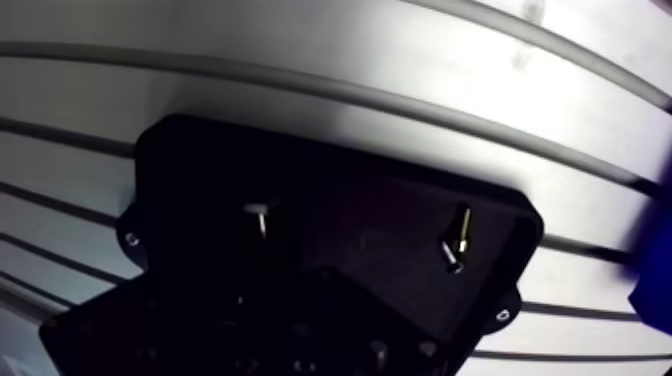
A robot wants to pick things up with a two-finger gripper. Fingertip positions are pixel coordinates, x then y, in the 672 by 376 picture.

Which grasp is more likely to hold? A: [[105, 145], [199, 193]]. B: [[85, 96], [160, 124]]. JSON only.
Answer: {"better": "A", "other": "finger_hits_object"}

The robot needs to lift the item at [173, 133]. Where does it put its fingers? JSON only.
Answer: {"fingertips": [[122, 158], [179, 188]]}

